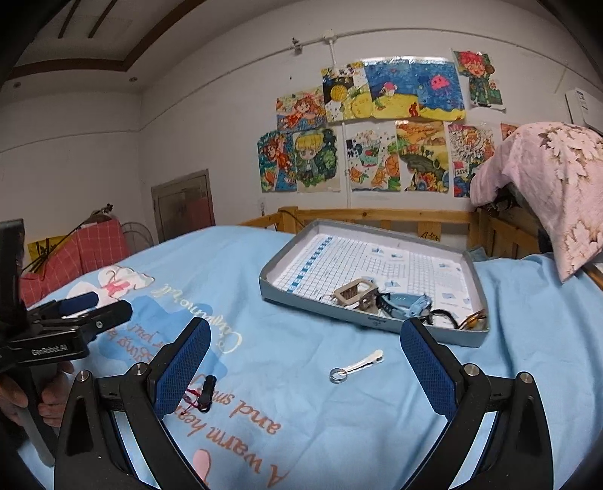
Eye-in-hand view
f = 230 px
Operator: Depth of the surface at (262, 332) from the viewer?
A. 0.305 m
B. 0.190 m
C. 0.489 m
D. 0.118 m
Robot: A
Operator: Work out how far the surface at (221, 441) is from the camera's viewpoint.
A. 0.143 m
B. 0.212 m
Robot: A
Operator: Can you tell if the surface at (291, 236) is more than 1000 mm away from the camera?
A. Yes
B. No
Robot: B
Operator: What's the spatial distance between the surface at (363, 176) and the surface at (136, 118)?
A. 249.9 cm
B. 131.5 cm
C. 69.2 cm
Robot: A
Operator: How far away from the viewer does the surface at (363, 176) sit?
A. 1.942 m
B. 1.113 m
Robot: B
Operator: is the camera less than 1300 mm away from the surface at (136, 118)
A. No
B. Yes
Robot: A
